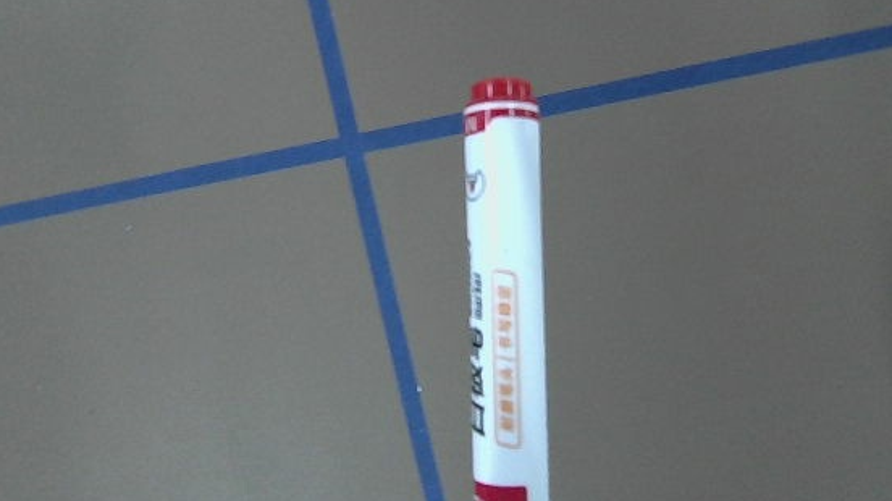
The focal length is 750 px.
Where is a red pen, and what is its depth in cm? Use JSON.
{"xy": [503, 356], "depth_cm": 13.7}
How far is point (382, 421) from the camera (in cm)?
38.2
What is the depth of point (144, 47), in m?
0.367
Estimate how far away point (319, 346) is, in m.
0.379
